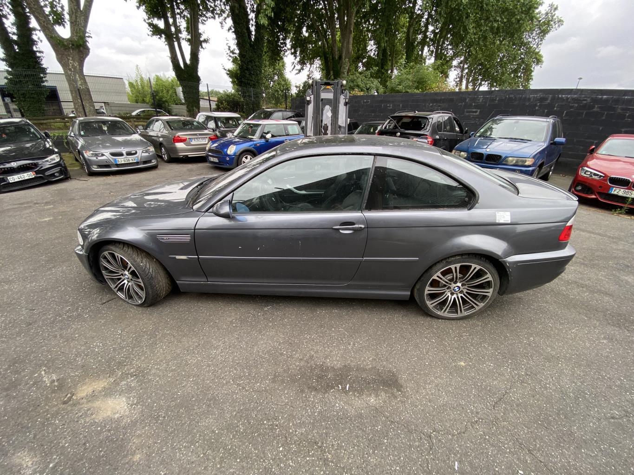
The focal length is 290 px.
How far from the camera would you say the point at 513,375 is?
2.07 m

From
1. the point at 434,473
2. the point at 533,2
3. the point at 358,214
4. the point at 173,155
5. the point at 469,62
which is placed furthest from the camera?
the point at 469,62

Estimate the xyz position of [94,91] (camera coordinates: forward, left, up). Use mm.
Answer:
(26000, 19825, 13044)

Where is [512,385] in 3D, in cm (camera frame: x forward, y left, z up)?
(200, -134, -101)

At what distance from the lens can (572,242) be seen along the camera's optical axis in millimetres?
4262

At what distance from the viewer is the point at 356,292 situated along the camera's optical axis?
8.38 ft

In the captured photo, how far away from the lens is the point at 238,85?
18594mm

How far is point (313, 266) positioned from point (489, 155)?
5915 millimetres

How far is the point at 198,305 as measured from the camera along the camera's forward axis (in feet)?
9.02

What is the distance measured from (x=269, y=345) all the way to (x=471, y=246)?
1.78 metres

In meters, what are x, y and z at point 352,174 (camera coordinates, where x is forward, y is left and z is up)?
(2.38, -0.29, 0.52)

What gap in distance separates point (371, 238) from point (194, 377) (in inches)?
64.3

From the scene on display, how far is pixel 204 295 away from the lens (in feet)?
9.57

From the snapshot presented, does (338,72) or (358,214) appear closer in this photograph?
(358,214)

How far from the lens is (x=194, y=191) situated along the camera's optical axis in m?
2.94

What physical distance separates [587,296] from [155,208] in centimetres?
433

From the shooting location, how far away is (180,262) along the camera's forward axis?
2.53 meters

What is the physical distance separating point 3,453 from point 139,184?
22.0 ft

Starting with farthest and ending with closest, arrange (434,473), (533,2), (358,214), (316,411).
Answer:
(533,2) > (358,214) > (316,411) > (434,473)

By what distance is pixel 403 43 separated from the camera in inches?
990

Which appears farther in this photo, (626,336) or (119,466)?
(626,336)

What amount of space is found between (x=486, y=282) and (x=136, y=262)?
3.01m
